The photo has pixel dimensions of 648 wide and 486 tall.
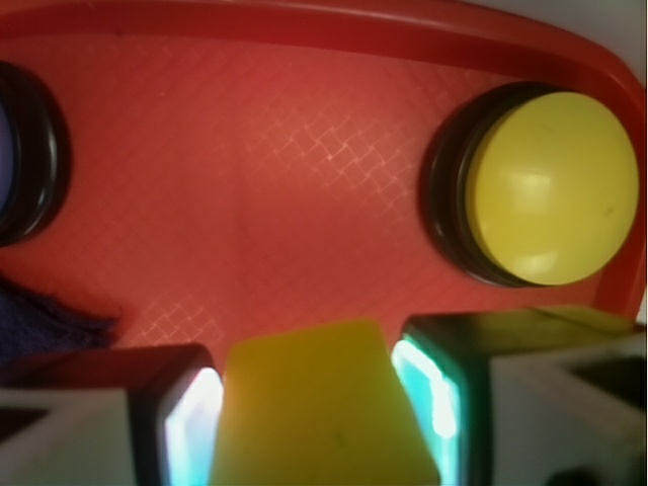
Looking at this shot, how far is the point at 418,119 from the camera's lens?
138 millimetres

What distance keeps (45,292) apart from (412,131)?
18.4 cm

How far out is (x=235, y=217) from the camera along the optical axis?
0.146 metres

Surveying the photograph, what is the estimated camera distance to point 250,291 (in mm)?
154

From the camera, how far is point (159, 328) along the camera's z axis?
15.6 centimetres

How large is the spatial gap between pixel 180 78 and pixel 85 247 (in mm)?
86

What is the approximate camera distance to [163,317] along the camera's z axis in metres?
0.155

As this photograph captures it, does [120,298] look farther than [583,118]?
Yes

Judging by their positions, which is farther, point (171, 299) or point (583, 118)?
point (171, 299)

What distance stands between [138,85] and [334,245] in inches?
4.17

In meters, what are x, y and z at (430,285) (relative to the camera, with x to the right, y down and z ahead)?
(0.058, 0.017, 0.155)

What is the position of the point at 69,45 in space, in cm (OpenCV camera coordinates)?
(-9.7, -8.2, 12.4)

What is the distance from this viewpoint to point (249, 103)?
13.5cm

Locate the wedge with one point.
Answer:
(319,405)

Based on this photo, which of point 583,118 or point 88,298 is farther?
point 88,298

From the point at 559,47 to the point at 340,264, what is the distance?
122 mm

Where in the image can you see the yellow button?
[553,187]

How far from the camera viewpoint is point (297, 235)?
0.489ft

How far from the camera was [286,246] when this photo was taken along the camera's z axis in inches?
5.92
